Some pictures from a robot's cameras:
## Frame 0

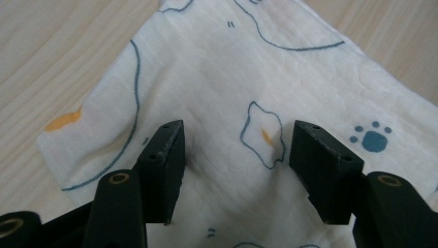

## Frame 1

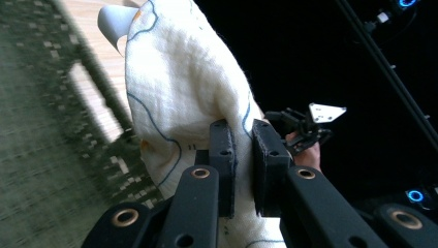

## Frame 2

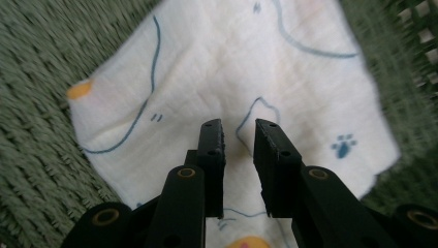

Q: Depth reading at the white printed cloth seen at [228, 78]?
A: 4.5 inches
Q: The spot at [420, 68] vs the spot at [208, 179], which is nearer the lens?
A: the spot at [208, 179]
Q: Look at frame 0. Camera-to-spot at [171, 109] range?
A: 3.8 inches
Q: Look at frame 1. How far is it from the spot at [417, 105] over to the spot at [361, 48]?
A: 16.2 inches
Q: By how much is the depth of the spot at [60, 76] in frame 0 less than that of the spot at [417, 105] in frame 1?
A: 37.6 inches
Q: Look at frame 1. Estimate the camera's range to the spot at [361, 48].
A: 40.1 inches
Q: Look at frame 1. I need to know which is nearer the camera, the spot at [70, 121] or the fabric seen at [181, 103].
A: the fabric seen at [181, 103]
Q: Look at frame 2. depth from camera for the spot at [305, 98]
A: 4.6 inches
